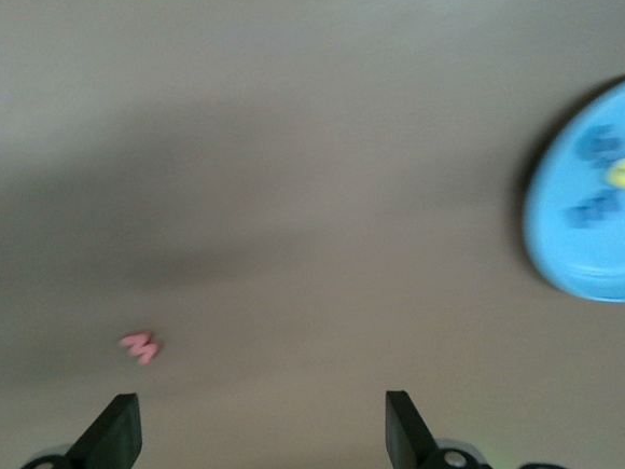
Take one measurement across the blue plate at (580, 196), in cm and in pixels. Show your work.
Real size ~ 15.5 cm
Edges: (578, 114), (578, 294)
Apparent size = 294 - 114 = 180 px
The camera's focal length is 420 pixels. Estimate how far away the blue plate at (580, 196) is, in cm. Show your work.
Depth = focal length * real size / apparent size = 420 * 15.5 / 180 = 36.2 cm
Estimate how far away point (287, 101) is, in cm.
32.1
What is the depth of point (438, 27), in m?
0.30
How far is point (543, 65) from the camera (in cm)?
31.1
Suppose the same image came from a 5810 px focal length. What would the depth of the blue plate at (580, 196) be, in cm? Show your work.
Depth = focal length * real size / apparent size = 5810 * 15.5 / 180 = 500.3 cm
